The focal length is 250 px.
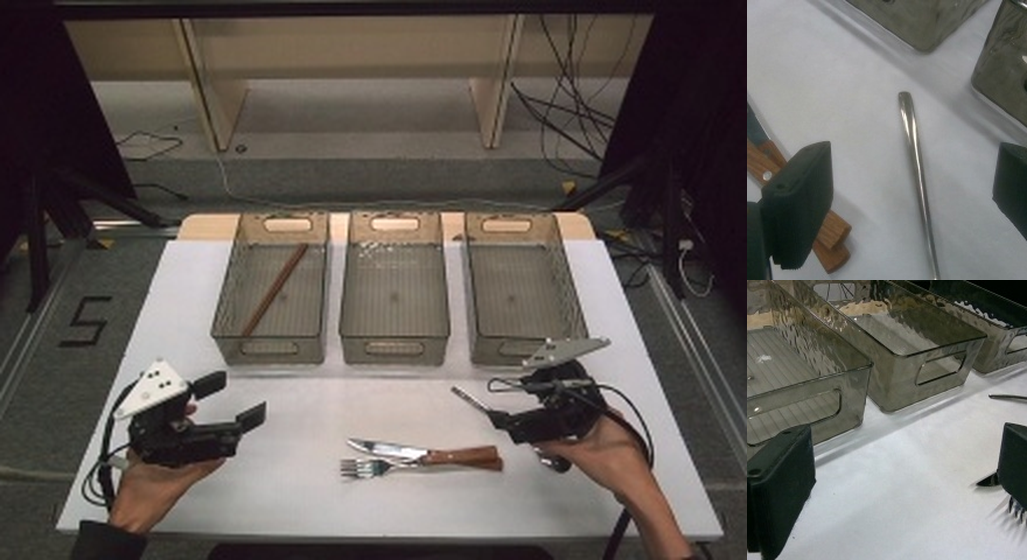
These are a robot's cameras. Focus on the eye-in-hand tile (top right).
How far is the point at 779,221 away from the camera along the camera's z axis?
0.066m

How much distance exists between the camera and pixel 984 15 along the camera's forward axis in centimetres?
22.3

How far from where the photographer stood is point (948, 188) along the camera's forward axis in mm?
168

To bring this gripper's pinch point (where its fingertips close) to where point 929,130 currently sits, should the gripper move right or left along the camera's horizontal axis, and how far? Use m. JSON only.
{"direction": "right", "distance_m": 0.021}

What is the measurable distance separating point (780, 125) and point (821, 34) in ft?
0.301

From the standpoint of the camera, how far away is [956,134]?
18.2 centimetres

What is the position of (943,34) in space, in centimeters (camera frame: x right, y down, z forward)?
(4.6, -8.5, 20.3)

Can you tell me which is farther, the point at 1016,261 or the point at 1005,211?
the point at 1016,261

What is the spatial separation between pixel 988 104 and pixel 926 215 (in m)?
0.095

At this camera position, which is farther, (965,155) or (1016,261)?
(965,155)

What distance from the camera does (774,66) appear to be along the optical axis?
0.214 meters

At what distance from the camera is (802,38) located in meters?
0.224

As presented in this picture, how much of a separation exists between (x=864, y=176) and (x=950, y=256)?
74mm

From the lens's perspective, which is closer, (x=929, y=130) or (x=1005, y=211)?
(x=1005, y=211)

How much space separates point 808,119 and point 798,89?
30 mm

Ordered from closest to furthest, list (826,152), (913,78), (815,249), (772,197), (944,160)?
(772,197) → (826,152) → (815,249) → (944,160) → (913,78)

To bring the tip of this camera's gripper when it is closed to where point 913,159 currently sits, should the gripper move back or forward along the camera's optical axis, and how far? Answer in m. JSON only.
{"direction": "forward", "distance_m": 0.064}

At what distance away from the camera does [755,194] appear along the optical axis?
173 millimetres

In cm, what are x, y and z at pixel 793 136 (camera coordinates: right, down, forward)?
(-7.0, -0.3, 18.9)

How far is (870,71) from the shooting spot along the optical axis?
0.678ft

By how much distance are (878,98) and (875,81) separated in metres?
0.016

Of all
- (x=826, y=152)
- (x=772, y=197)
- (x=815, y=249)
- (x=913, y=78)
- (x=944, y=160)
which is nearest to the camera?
(x=772, y=197)

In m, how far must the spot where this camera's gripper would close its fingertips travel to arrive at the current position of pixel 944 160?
0.070

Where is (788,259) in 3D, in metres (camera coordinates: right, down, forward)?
(-0.027, 0.033, 0.069)

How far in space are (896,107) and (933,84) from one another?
0.115 feet

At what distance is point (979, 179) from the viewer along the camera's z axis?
0.553 ft

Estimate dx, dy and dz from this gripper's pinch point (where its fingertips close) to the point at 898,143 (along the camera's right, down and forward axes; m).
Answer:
(-0.002, -0.004, 0.069)
